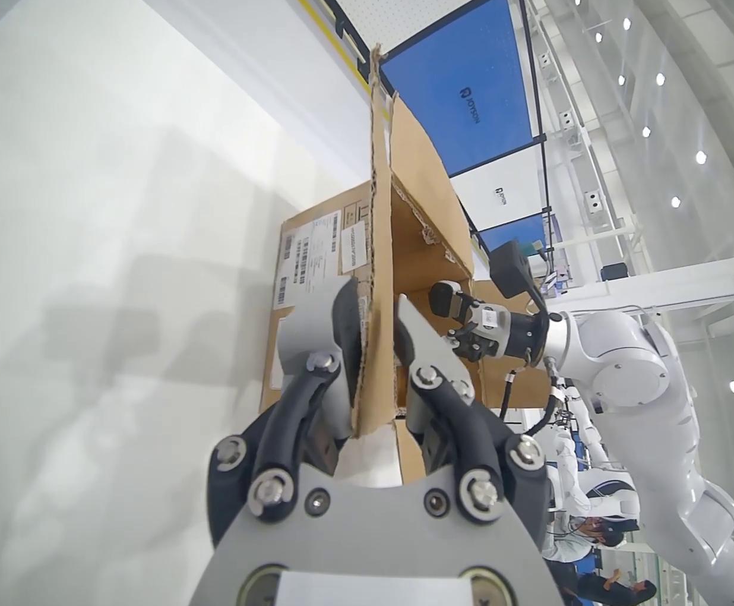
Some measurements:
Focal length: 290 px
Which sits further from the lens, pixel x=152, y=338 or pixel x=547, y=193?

Pixel x=547, y=193 is deeper.

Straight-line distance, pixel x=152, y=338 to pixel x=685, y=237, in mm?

Somewhere around 7038 millimeters.

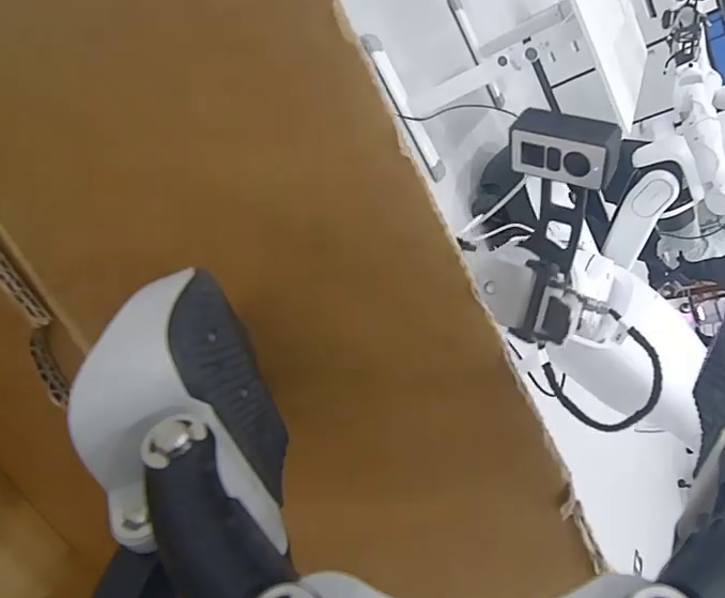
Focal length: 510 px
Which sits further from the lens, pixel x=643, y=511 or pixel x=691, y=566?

Pixel x=643, y=511 is deeper.

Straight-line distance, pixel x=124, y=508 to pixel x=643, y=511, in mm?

Somewhere around 3266 millimeters.

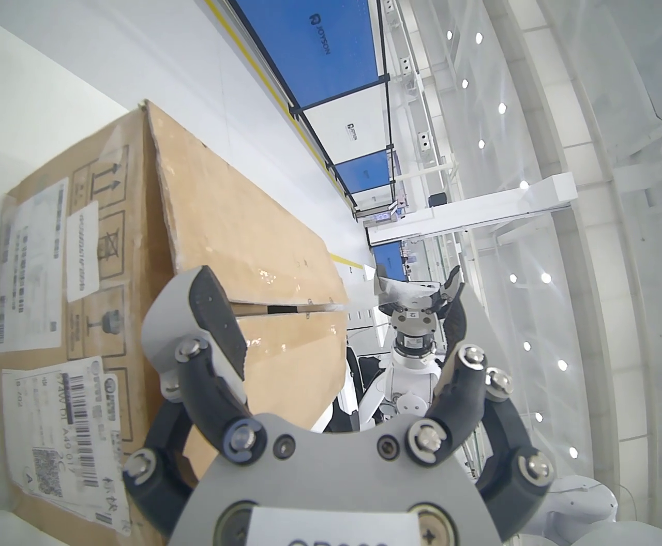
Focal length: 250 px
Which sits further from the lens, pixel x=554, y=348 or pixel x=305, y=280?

Pixel x=554, y=348 is deeper.

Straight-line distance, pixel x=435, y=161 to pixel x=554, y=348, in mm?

Somewhere around 4803 millimeters.

